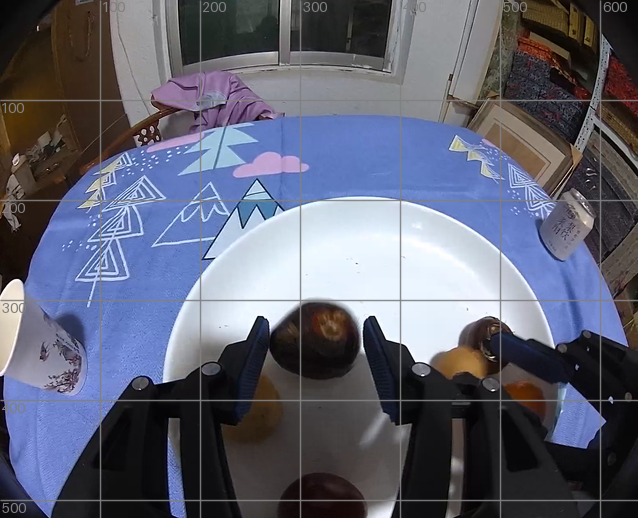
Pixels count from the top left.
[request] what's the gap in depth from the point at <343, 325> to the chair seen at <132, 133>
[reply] 47.2 cm
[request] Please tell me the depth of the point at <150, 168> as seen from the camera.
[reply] 26.9 cm
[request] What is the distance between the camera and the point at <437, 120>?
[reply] 111.7 cm
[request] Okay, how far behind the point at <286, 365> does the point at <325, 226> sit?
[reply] 5.6 cm
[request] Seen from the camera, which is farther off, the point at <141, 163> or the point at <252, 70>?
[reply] the point at <252, 70>
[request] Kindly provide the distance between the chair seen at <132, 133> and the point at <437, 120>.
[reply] 149.7 cm
